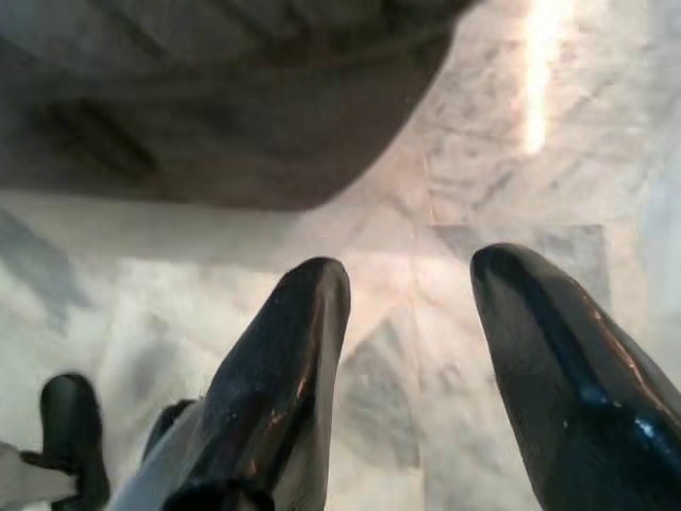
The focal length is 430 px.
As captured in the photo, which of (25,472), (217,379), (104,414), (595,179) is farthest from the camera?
(595,179)

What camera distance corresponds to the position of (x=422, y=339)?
0.651m

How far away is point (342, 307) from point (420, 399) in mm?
600

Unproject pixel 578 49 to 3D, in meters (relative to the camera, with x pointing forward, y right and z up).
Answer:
(0.756, 0.421, 0.346)

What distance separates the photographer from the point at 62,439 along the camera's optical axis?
582 millimetres

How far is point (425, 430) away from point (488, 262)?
618 mm

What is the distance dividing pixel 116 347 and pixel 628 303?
0.789 m

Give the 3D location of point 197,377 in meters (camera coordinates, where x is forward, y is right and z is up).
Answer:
(0.616, -0.206, -0.189)

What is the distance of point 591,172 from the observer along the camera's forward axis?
0.708m

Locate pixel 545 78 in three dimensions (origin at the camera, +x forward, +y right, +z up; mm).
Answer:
(728, 349, 285)

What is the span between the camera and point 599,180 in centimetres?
70.8

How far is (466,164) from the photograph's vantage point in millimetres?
683

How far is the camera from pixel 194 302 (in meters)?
0.623

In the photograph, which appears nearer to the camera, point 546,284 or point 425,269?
point 546,284

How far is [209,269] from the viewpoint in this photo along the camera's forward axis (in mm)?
629

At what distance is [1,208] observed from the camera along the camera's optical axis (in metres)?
0.606

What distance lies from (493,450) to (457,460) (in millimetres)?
58

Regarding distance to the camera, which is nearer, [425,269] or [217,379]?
[217,379]

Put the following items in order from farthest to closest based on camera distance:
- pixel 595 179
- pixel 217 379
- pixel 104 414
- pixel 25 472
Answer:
pixel 595 179
pixel 104 414
pixel 25 472
pixel 217 379

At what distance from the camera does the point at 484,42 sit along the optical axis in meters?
0.714

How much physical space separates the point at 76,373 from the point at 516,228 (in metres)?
0.691

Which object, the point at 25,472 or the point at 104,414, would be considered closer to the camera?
the point at 25,472

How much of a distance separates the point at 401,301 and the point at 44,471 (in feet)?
1.712
